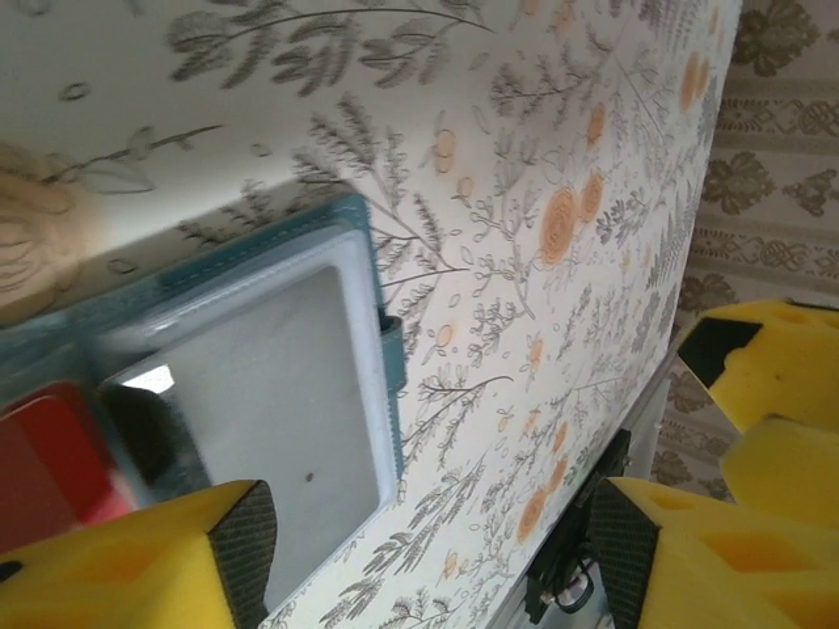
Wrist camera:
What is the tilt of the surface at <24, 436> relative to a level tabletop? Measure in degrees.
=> 1 deg
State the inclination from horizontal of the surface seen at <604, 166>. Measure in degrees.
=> 0 deg
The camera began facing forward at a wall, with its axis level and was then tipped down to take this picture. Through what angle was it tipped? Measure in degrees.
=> 35 deg
